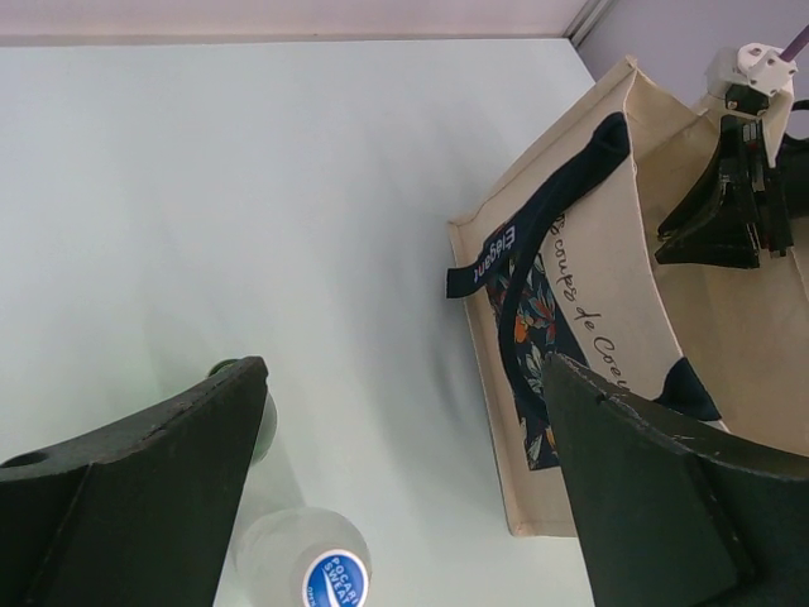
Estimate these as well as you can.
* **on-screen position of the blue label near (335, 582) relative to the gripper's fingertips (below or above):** Below.
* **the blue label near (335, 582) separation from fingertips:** 12cm.
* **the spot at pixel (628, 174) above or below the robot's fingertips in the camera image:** Above.
